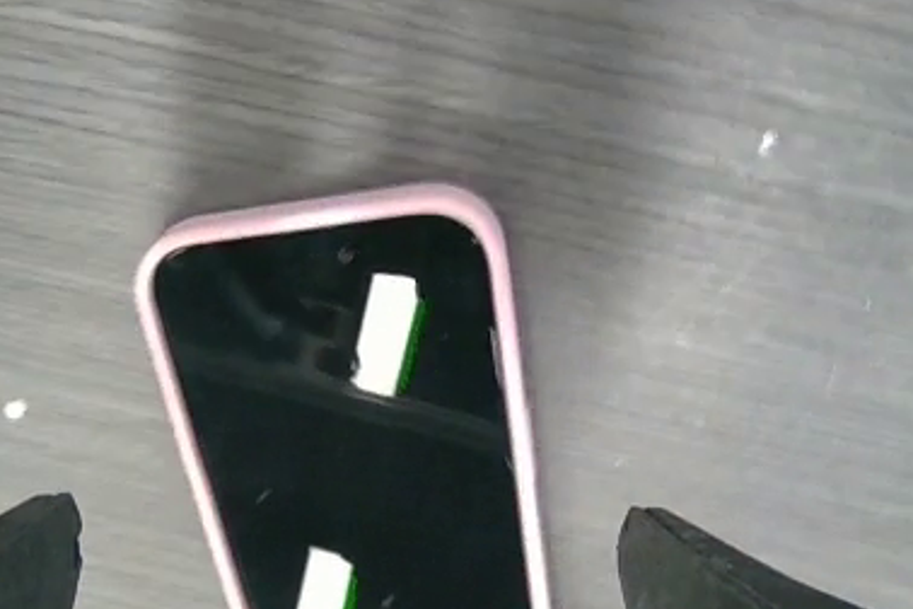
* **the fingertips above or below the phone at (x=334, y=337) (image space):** Below
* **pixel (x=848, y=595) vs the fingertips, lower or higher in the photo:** Lower
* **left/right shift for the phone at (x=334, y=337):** Left: 3 millimeters
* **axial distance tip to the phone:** 52 millimeters
